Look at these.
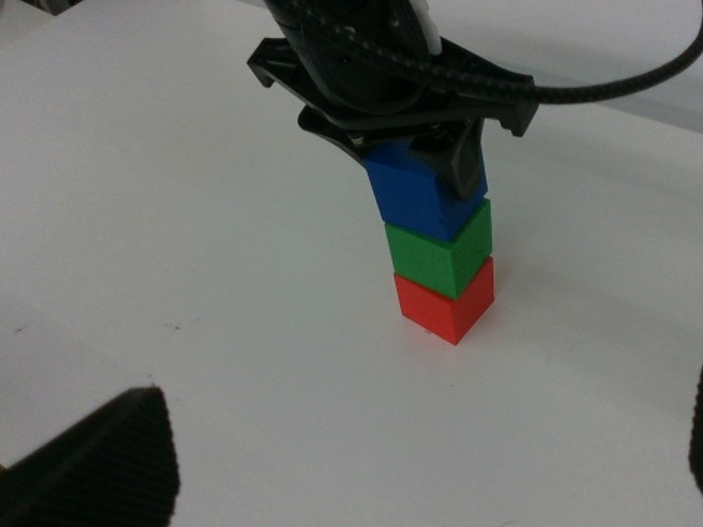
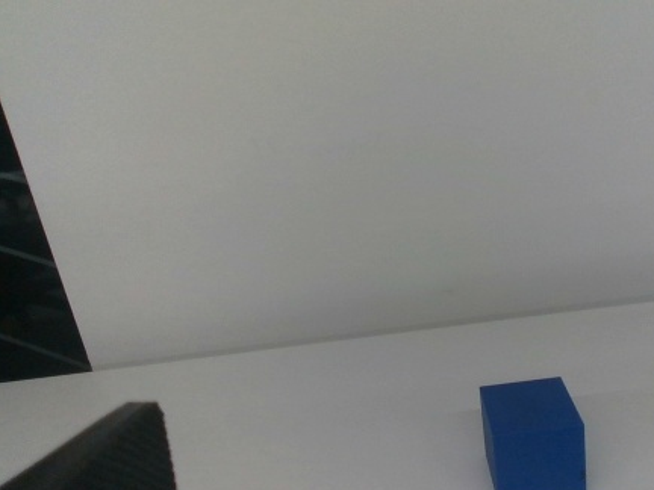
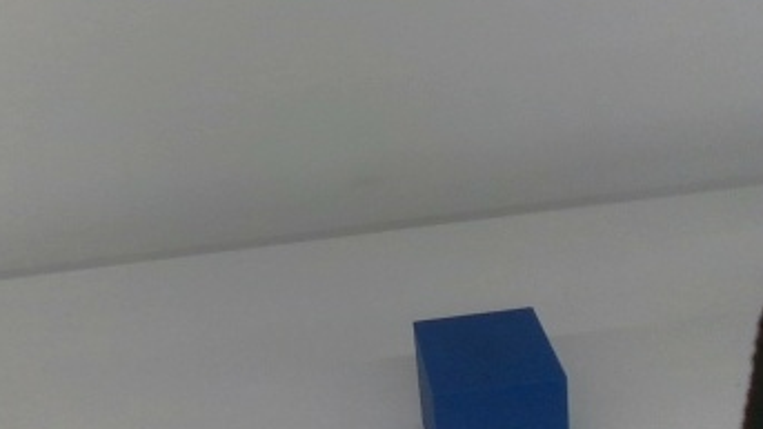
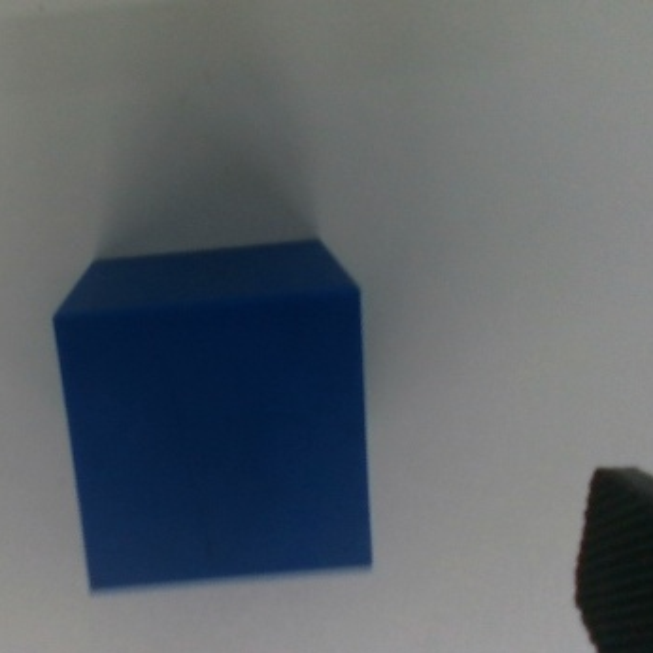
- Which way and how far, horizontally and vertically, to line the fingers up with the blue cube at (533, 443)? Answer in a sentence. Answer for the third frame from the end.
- Go 6 centimetres to the right and 15 centimetres down.
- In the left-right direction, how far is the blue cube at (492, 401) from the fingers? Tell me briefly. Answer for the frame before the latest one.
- Roughly 6 centimetres to the right.
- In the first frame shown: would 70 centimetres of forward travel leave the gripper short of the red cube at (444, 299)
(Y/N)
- N
